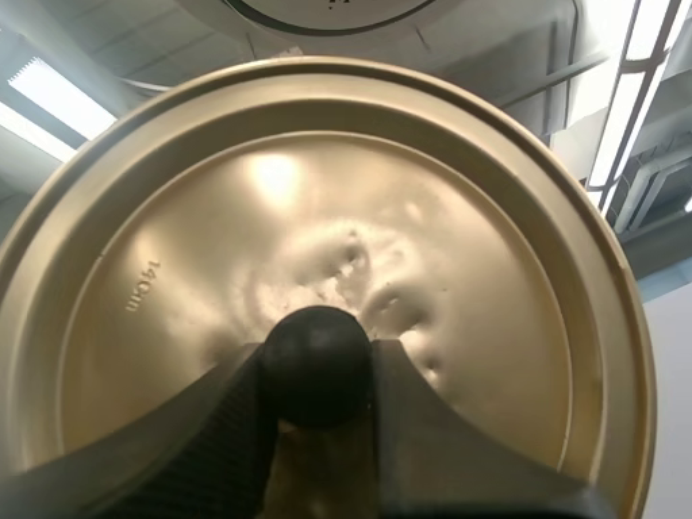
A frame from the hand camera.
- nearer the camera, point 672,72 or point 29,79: Point 29,79
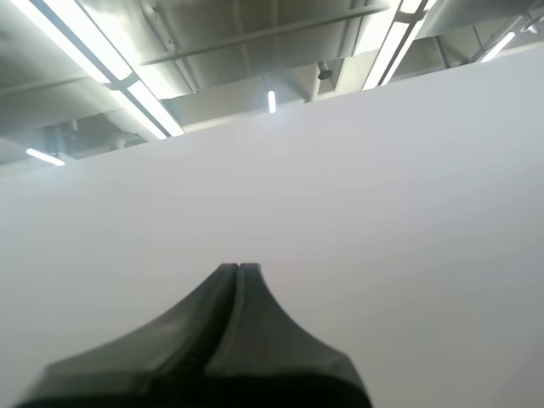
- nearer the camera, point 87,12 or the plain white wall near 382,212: The plain white wall near 382,212
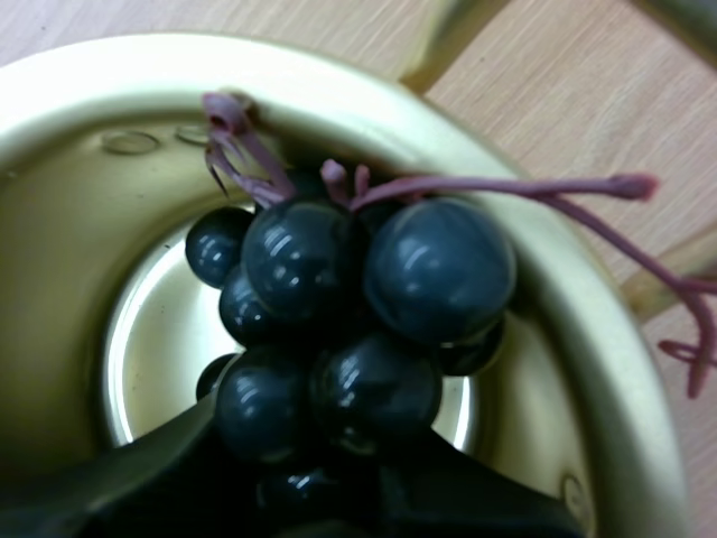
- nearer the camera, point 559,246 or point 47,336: Point 559,246
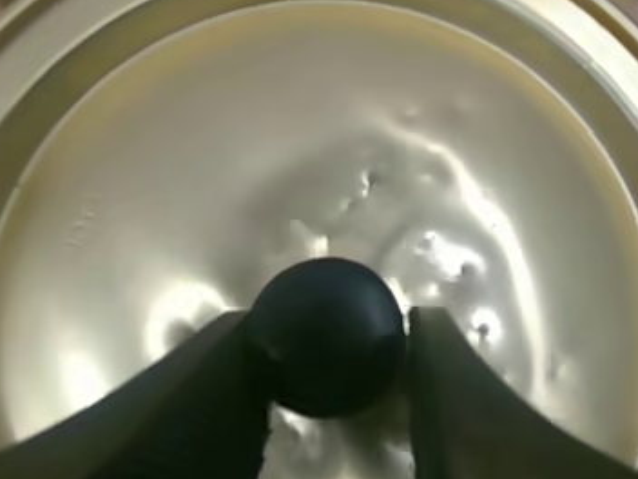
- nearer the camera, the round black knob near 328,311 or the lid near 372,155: The round black knob
